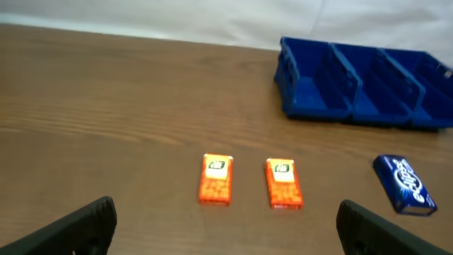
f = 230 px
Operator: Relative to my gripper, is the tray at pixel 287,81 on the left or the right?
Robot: Right.
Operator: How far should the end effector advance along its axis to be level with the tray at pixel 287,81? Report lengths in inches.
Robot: 12.4 in.
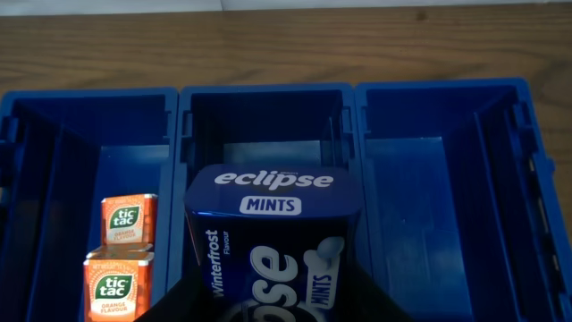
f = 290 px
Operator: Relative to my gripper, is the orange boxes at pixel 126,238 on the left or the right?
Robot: Left.
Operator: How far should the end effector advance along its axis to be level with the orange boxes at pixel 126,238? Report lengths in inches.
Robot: 3.1 in.
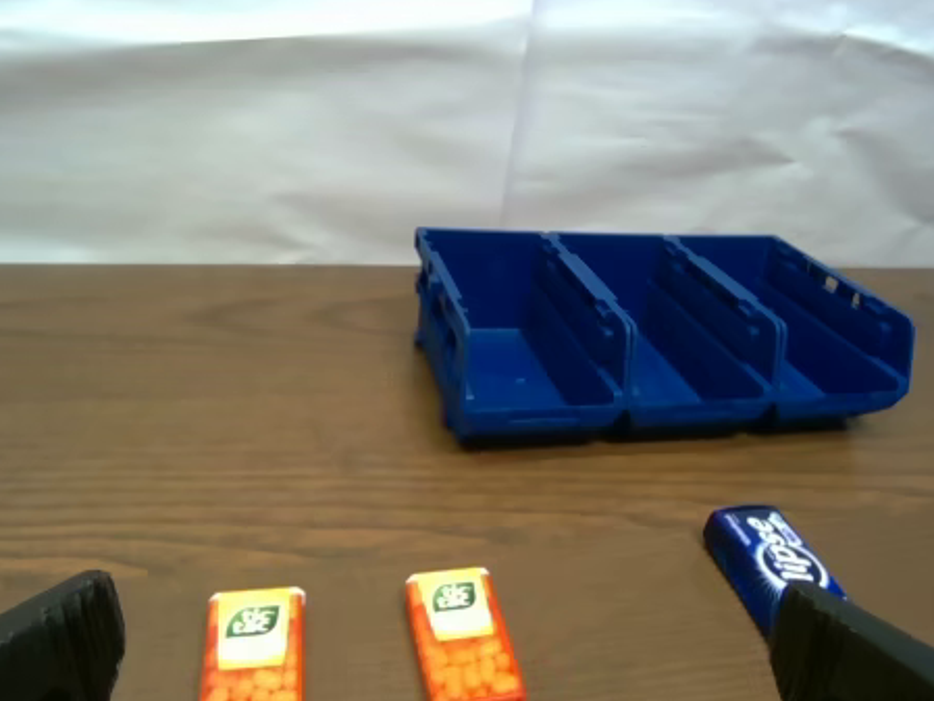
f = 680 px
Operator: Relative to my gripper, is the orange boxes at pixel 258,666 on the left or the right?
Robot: Left.
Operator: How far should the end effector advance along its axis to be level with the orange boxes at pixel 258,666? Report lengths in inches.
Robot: 4.0 in.
